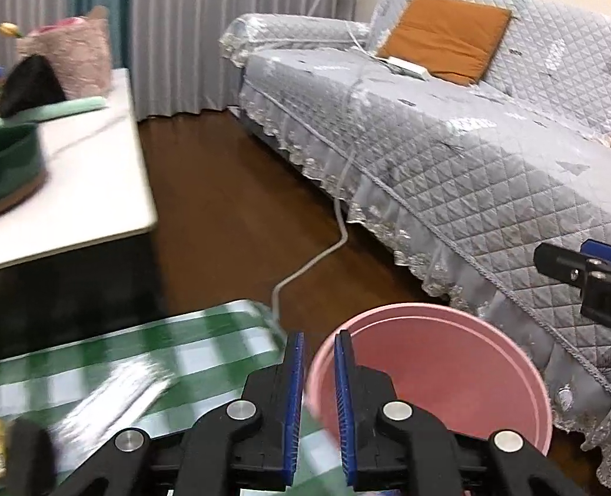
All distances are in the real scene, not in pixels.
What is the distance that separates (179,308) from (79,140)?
0.440 metres

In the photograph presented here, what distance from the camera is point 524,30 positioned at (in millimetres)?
954

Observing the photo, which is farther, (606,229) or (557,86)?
(557,86)

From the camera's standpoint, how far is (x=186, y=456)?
0.202ft

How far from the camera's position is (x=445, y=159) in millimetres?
629

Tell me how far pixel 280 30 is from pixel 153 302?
5.019 ft

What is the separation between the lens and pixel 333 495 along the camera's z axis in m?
0.196

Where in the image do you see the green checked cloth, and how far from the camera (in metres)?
[201, 343], 0.295 metres

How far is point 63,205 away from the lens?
0.277m

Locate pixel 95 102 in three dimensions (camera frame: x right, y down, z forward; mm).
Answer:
(-395, -272, 556)

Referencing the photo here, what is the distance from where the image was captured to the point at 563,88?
0.878 m

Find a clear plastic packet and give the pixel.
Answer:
(113, 402)

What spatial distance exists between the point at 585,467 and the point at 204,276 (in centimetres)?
93.5

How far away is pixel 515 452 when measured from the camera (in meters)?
0.058

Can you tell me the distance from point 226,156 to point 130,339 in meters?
1.290

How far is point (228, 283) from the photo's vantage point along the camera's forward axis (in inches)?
32.97

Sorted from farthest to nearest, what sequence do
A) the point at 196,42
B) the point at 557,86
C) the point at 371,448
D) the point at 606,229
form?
the point at 196,42, the point at 557,86, the point at 606,229, the point at 371,448

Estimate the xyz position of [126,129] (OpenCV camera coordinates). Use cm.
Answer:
(-26.2, -17.3, 46.4)

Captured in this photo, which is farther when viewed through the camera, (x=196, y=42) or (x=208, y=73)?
(x=208, y=73)
